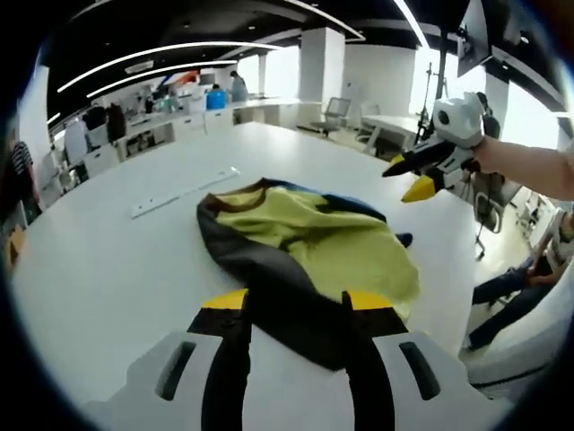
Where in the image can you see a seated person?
(529, 278)

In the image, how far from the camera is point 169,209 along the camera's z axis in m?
0.334

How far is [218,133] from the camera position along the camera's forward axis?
836 mm

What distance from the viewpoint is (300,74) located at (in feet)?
11.534

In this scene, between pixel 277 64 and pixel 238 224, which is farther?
pixel 277 64

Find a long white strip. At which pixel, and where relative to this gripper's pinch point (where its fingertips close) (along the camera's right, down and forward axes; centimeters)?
(184, 189), offset (-25.9, -10.4, 27.0)

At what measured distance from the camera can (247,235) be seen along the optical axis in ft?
0.932

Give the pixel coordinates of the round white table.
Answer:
[108, 259]

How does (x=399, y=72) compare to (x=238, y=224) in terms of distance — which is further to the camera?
(x=399, y=72)

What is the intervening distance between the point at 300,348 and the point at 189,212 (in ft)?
1.004

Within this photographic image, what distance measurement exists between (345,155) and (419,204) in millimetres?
300

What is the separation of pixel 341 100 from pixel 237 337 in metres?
3.482

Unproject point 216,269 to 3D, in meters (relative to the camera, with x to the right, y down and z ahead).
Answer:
(-0.106, 0.077, 0.234)

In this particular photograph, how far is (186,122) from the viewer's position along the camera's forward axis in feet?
5.822

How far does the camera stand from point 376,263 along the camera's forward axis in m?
0.237

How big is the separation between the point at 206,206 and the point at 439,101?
42.1 centimetres

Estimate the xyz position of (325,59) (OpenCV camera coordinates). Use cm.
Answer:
(61.9, -315.8, 297.1)

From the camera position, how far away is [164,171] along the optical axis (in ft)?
1.585

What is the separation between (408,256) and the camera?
22.5 centimetres

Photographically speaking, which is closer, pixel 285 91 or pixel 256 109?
pixel 256 109

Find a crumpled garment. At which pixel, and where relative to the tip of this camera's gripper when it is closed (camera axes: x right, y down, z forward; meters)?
(315, 243), offset (0.032, -0.005, 0.150)
